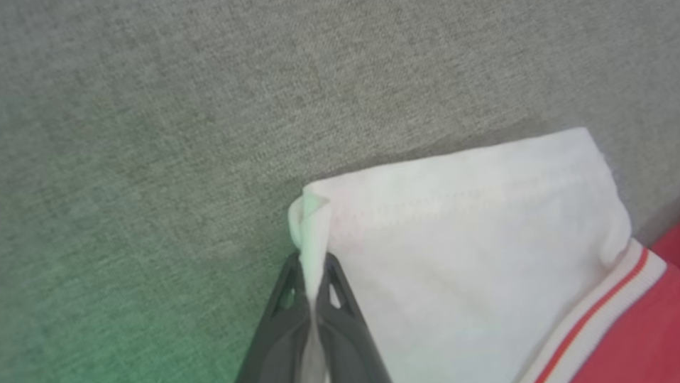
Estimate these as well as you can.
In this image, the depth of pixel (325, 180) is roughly 96 mm.
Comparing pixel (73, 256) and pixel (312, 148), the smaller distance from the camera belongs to pixel (73, 256).
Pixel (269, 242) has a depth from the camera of 89 mm.
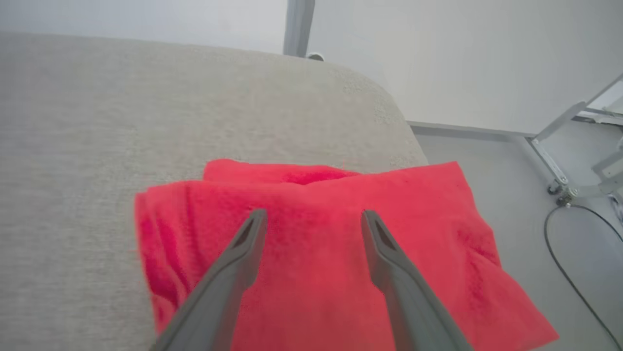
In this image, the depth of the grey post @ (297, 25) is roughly 408 mm.
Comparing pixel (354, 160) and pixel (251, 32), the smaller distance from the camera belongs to pixel (354, 160).
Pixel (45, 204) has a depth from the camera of 138 mm.
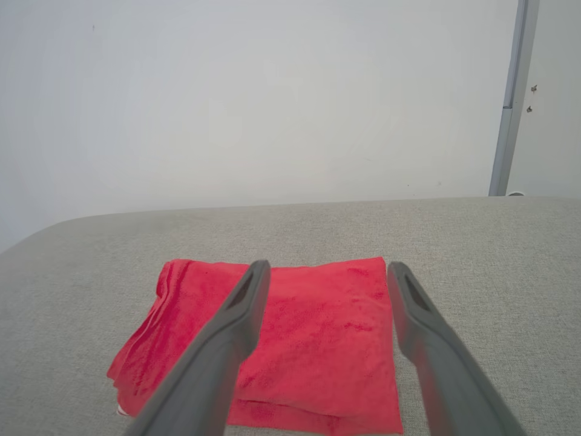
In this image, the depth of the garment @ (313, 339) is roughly 211 mm.
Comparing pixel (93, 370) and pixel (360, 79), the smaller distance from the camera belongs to pixel (93, 370).
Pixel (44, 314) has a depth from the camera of 376 mm.
